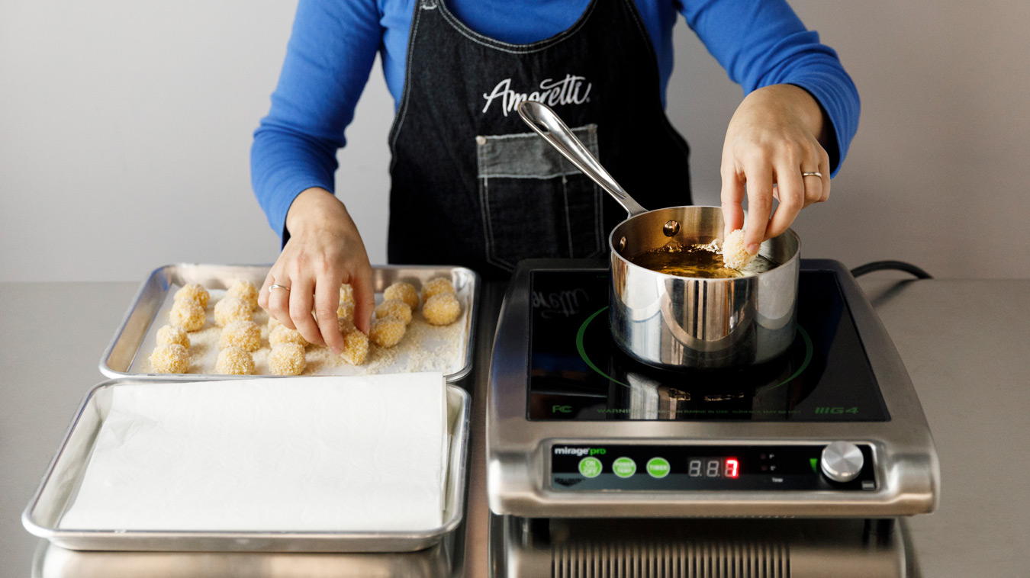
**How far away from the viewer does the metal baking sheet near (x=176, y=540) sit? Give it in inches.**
34.4 inches

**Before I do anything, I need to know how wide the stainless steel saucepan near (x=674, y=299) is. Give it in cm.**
16.0 centimeters

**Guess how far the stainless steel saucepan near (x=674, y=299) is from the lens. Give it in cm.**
89.4 centimeters

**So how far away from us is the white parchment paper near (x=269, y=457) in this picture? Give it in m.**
0.947 meters

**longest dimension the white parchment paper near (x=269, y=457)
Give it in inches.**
11.4 inches

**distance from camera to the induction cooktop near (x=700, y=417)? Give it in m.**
0.884 meters

